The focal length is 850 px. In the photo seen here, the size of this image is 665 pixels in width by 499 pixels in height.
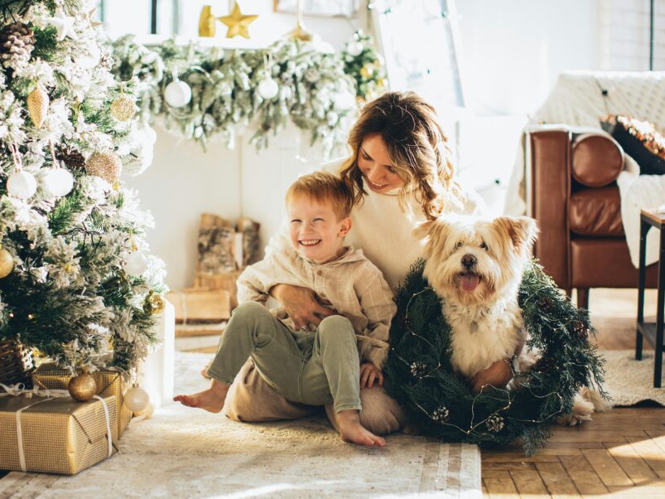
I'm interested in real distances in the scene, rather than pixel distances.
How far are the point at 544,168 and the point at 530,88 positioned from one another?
2.20 m

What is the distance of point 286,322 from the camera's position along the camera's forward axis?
2.42 metres

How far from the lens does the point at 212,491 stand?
1.90 m

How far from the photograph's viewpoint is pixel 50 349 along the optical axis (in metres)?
2.03

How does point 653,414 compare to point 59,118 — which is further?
point 653,414

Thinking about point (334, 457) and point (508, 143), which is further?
point (508, 143)

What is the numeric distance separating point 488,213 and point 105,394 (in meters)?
1.33

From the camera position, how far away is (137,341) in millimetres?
2188

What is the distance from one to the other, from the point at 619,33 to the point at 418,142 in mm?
3829

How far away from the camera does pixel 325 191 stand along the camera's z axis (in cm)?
233

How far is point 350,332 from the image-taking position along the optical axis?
2.23 m

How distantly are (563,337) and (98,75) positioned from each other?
1383 mm

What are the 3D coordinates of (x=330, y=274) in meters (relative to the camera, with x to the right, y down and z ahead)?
(-0.01, 0.07, 2.38)

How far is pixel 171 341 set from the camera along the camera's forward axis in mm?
2556

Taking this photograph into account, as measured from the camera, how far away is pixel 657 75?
444cm

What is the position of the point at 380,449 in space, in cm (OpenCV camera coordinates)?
(12, 51, 219)

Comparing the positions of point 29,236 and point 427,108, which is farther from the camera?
point 427,108

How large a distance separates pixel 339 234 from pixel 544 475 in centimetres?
83

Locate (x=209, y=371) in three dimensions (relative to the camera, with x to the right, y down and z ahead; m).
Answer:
(-0.33, 0.32, 2.25)

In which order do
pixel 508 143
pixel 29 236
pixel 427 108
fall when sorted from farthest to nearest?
pixel 508 143, pixel 427 108, pixel 29 236

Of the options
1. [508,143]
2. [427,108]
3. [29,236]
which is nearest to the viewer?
[29,236]

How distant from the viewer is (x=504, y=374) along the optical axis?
2239 mm

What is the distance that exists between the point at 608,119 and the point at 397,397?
223 centimetres
